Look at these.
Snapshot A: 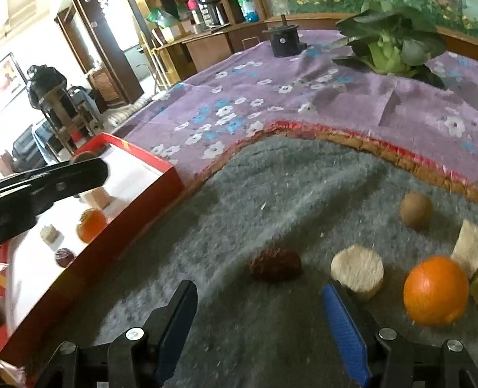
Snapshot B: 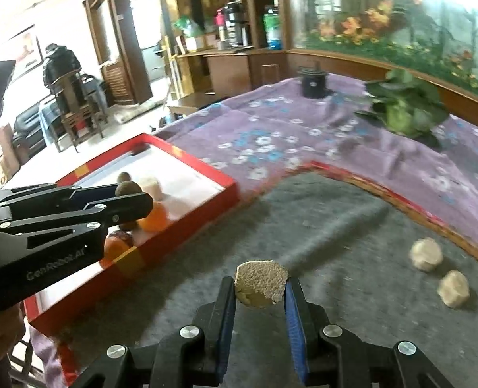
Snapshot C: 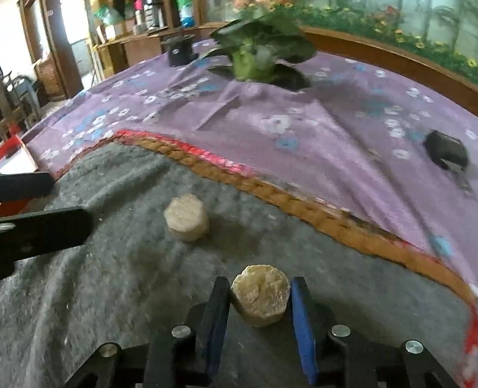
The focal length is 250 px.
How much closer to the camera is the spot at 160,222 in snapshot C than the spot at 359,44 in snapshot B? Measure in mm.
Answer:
871 mm
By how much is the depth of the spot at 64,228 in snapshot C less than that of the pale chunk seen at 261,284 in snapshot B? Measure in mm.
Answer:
22 mm
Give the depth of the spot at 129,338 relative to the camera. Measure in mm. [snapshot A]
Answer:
about 66 mm
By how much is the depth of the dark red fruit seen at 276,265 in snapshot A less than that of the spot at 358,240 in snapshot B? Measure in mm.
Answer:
83 mm
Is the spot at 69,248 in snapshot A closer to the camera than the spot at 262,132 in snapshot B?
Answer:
yes
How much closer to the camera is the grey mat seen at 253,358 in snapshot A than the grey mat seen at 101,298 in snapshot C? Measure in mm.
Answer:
26 mm
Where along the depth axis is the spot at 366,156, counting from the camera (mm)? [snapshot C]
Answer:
about 192 mm
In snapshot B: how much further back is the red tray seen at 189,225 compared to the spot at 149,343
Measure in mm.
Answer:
about 77 mm
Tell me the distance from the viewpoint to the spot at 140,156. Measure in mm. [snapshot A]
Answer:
about 265 mm
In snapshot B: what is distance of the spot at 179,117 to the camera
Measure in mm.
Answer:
about 1716 mm
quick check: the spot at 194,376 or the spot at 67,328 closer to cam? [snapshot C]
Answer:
the spot at 194,376
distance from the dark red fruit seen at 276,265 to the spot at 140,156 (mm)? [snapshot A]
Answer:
about 211 mm
